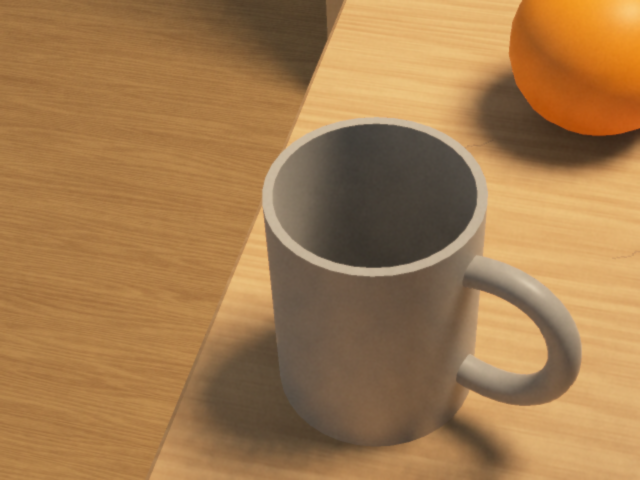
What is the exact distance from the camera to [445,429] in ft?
1.317

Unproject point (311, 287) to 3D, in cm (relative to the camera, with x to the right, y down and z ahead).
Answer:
(-0.2, 1.3, 35.0)

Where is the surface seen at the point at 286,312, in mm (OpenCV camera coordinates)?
(-10, 22, 372)

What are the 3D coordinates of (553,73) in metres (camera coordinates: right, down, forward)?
(0.087, -0.062, 0.459)

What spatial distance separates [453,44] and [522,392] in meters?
0.209

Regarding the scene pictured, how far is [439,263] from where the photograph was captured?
34.1cm

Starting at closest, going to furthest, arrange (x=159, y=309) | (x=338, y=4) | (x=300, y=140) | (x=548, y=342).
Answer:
(x=548, y=342) < (x=300, y=140) < (x=159, y=309) < (x=338, y=4)

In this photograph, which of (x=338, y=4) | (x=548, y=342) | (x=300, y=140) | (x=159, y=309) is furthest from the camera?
(x=338, y=4)

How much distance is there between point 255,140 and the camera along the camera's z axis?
1870 mm

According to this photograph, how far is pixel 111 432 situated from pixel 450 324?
1206 mm

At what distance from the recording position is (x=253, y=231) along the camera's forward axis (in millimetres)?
466

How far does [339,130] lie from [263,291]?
0.088 metres

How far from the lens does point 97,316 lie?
5.392 ft

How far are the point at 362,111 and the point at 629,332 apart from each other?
0.150 meters

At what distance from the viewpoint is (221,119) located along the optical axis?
6.254 ft

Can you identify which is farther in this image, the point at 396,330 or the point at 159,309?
the point at 159,309

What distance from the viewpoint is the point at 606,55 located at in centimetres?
44.8

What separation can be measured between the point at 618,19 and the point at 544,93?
3.9cm

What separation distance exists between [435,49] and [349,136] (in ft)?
0.548

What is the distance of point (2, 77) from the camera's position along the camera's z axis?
199.8cm

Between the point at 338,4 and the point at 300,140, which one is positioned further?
the point at 338,4

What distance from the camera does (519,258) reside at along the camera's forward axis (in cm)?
45.1
